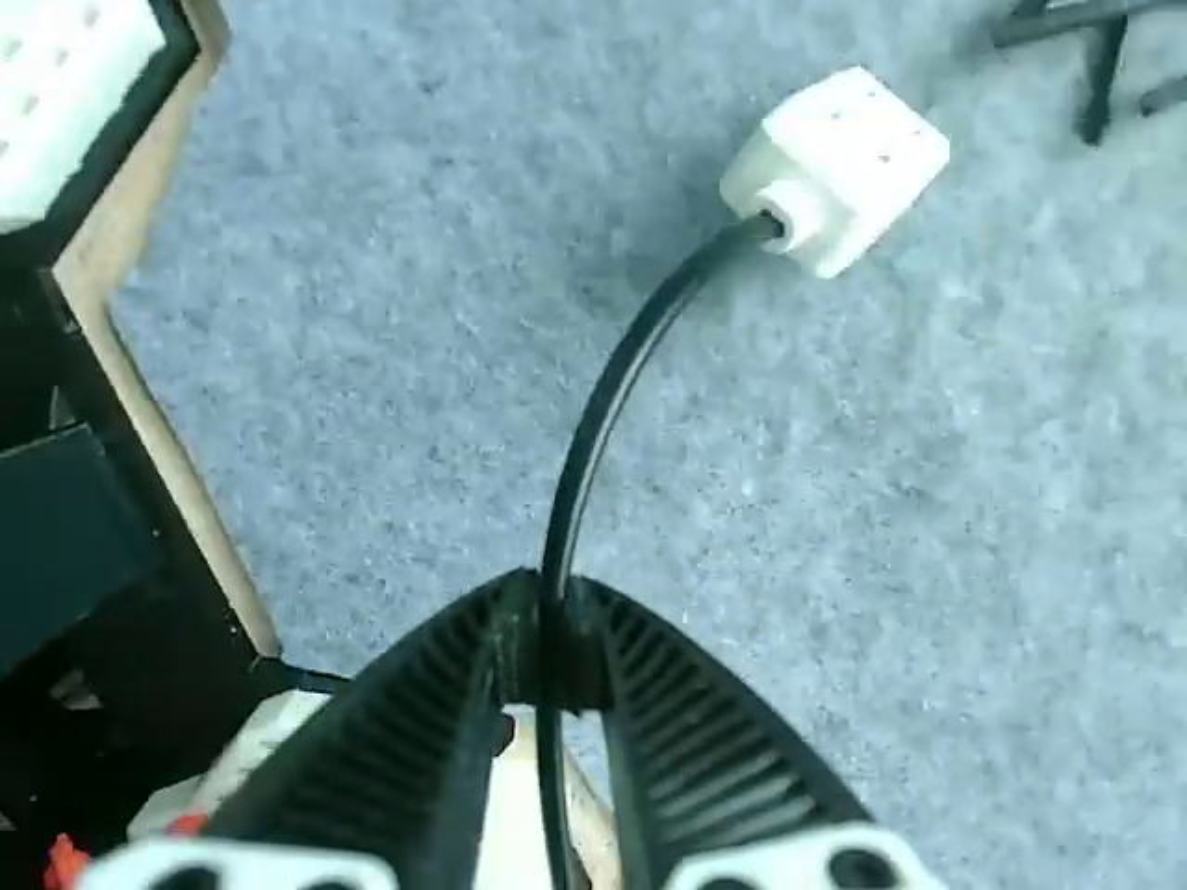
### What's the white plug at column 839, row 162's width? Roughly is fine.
approx. 3 cm

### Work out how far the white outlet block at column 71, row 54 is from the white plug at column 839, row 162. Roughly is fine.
approx. 14 cm

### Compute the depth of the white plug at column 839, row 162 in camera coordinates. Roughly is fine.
approx. 15 cm

